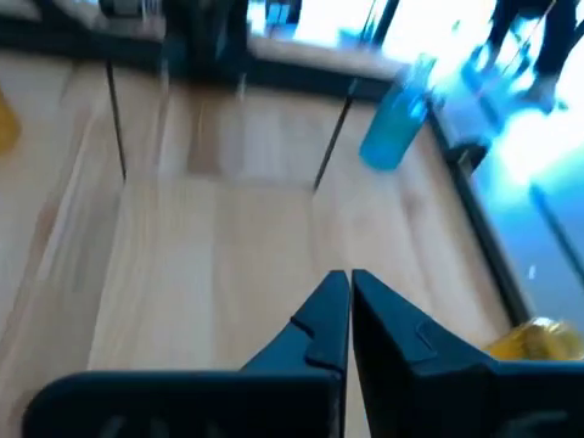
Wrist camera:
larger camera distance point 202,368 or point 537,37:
point 537,37
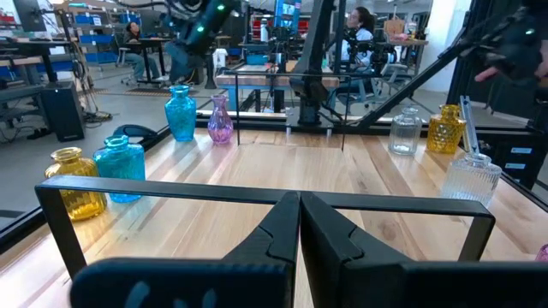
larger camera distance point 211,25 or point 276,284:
point 211,25
